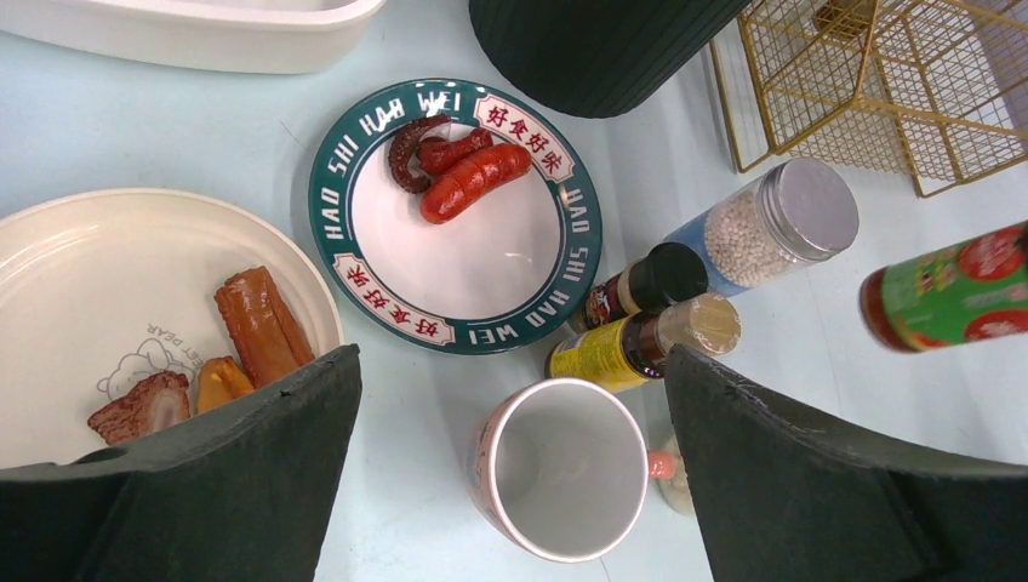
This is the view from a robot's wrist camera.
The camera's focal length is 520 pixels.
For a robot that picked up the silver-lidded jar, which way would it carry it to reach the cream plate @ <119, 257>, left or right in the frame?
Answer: left
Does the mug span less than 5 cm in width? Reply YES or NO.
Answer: NO.
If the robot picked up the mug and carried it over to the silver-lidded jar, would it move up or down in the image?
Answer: up
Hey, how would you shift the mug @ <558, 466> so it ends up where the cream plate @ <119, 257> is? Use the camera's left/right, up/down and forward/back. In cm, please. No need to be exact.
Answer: left 24, up 12, back 2
